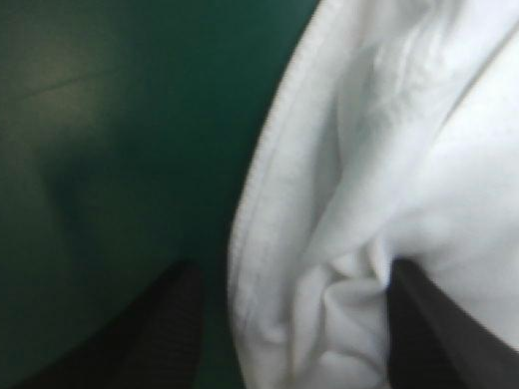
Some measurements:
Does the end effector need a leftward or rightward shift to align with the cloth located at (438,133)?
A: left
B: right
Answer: B
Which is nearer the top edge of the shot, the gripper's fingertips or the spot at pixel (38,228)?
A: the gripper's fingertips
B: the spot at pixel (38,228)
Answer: B
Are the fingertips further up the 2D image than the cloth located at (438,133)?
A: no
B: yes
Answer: A
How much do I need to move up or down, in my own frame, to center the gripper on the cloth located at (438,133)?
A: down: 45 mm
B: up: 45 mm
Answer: B
